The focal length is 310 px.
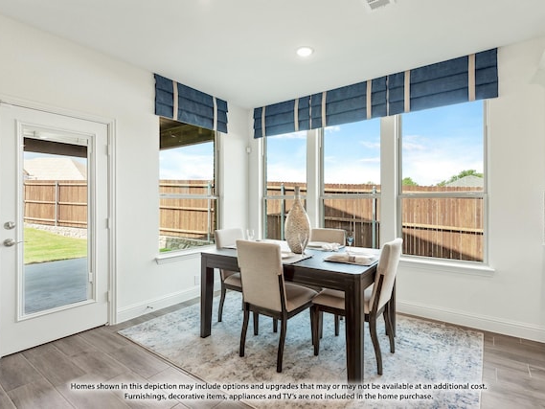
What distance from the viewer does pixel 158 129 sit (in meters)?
3.50

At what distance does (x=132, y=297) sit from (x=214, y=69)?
2569 mm

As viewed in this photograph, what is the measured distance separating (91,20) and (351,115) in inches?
105

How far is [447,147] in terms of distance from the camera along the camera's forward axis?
10.4 feet

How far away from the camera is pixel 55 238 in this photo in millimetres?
2733

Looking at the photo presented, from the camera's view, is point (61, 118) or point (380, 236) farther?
point (380, 236)

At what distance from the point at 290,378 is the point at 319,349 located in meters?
0.47

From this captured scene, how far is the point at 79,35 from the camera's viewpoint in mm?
2661

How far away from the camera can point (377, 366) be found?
6.93 ft

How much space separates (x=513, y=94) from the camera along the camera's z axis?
2.72m

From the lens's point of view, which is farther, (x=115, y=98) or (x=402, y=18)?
(x=115, y=98)

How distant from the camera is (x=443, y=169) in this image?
319 cm

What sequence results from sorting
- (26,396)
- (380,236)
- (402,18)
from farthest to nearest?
(380,236) > (402,18) > (26,396)

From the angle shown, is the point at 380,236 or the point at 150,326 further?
the point at 380,236

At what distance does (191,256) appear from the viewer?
12.8ft

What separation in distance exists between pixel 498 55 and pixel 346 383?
311cm

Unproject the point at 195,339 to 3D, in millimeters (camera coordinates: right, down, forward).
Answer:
(-670, 1185, 2695)

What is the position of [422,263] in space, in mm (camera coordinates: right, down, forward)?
(1587, 626, 3186)

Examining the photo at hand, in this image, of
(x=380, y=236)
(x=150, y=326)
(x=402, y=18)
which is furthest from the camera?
(x=380, y=236)

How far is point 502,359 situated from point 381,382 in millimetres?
1058

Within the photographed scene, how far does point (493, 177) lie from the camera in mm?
2814

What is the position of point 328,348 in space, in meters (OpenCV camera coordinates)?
(0.46, 1.19, 2.52)

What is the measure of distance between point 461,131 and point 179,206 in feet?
10.8
